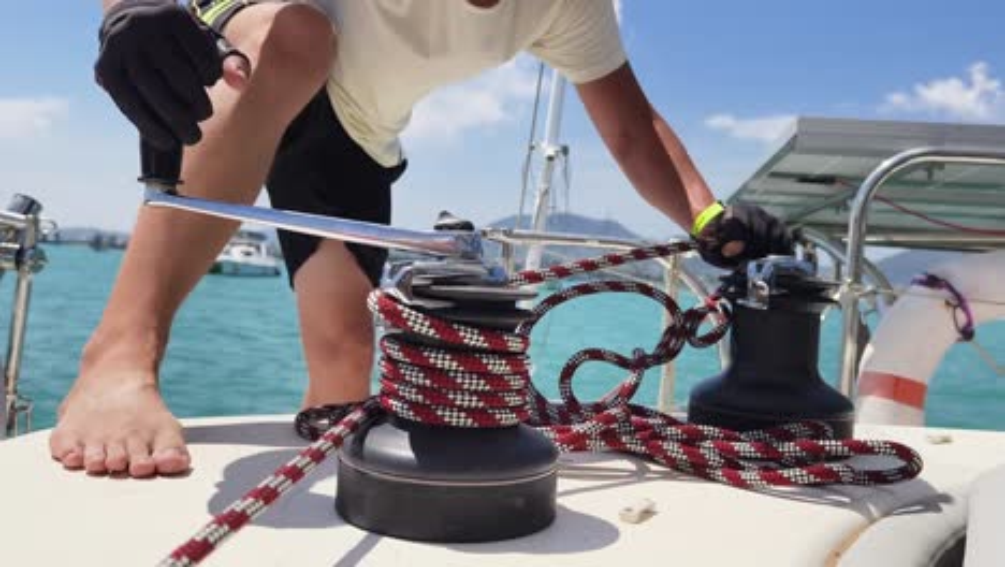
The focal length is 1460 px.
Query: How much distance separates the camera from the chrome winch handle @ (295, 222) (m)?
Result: 1.079 metres.
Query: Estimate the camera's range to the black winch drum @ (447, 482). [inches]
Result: 40.5 inches.
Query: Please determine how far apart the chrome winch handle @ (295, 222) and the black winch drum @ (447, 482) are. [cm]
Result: 22.3 centimetres.
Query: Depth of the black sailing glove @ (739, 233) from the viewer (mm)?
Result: 1451 millimetres.
